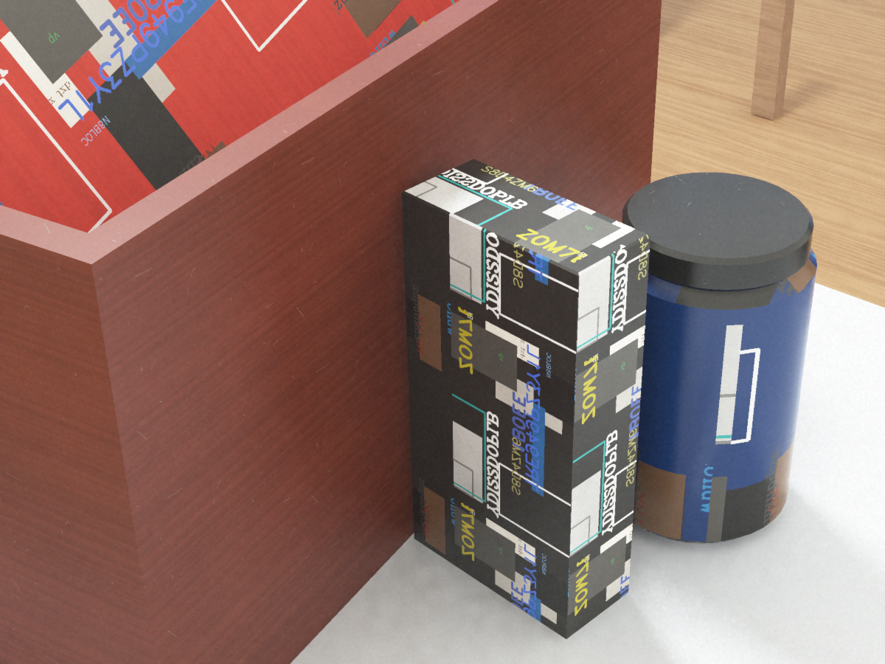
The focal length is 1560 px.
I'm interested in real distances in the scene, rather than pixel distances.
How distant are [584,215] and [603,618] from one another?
0.572 ft

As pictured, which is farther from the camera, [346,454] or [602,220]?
[346,454]

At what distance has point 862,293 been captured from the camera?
219.6cm

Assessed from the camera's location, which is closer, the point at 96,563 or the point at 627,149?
the point at 96,563

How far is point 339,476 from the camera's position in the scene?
61.5 cm

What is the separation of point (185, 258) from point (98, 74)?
0.148m

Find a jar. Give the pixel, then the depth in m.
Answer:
(720, 352), 0.617 m

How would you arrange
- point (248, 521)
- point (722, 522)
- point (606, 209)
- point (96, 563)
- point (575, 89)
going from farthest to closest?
1. point (606, 209)
2. point (575, 89)
3. point (722, 522)
4. point (248, 521)
5. point (96, 563)

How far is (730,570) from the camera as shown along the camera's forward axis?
0.663 meters

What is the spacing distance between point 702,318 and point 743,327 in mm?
17

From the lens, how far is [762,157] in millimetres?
2556

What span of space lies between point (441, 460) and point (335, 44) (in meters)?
0.193

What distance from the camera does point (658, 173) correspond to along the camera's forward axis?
2514mm

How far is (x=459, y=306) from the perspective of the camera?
1.944 ft

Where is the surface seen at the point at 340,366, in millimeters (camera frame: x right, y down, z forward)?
(-39, 13, 592)

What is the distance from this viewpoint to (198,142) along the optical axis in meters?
0.636

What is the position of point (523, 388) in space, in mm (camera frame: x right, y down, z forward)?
(30, 21, 584)

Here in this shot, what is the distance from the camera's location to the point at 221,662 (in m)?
0.576
